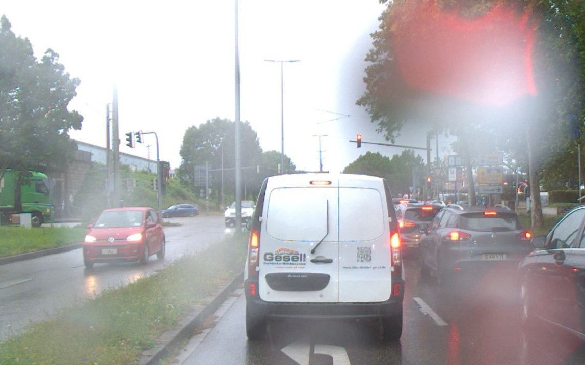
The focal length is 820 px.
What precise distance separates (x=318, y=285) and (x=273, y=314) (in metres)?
0.55

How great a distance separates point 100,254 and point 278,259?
14.3 meters

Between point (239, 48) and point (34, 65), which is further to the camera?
point (34, 65)

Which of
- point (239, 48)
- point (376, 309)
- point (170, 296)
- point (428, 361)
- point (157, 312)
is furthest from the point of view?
point (239, 48)

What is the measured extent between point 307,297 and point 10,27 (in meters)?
30.3

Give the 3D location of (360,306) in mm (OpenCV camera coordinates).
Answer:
(712, 1241, 8570)

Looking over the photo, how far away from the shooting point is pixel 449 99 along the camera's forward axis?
37.9 meters

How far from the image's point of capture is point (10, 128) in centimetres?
3476

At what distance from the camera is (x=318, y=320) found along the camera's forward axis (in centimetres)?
857

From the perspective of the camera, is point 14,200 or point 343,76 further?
point 14,200

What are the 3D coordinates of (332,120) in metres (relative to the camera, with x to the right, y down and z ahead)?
(0.43, -0.62, 8.73)

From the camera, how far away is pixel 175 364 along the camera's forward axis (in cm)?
779

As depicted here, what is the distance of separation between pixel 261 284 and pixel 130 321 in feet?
4.64

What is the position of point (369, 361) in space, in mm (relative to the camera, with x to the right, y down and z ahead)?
(771, 1717, 8200)

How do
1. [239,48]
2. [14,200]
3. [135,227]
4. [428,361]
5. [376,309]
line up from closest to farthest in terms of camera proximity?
1. [428,361]
2. [376,309]
3. [135,227]
4. [239,48]
5. [14,200]

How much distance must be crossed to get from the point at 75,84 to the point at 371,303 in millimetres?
30297

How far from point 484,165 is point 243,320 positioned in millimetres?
39527

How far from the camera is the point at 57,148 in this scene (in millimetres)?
34676

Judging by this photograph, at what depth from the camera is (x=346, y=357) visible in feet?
27.6

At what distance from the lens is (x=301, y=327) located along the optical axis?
28.0 feet

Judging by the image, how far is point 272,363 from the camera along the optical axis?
28.0 feet

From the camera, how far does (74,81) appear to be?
37.2 meters

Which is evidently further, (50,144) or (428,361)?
(50,144)
